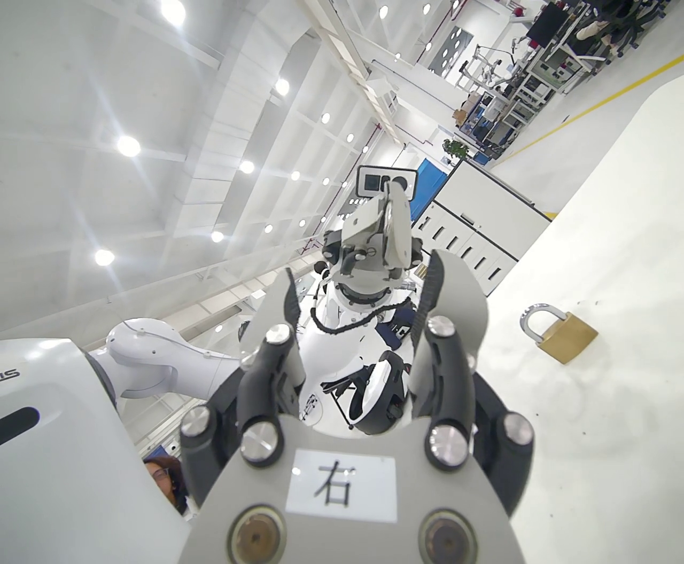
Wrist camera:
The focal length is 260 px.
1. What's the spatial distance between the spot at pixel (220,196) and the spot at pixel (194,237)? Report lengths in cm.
It comes to 81 cm.
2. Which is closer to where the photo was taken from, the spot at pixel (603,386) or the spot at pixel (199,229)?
That's the spot at pixel (603,386).
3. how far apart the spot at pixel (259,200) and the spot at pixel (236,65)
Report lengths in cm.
I'd say 222 cm.
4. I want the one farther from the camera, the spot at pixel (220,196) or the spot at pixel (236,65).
Probably the spot at pixel (220,196).
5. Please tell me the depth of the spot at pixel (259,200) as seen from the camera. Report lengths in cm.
Depth: 477 cm.
